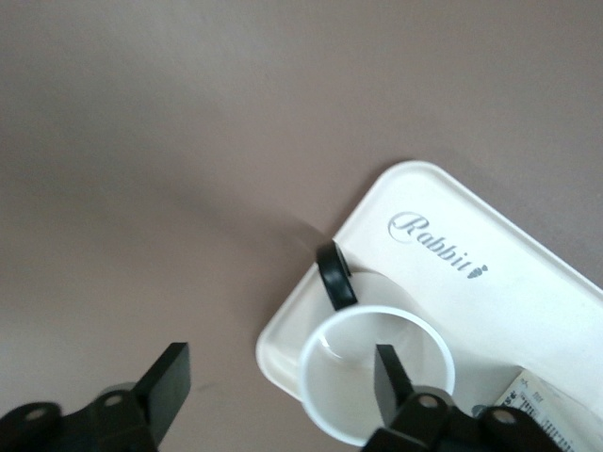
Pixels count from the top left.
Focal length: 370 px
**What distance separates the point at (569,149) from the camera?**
27.4 cm.

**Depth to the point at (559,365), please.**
30.1 cm.

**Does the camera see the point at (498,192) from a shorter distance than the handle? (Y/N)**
N.

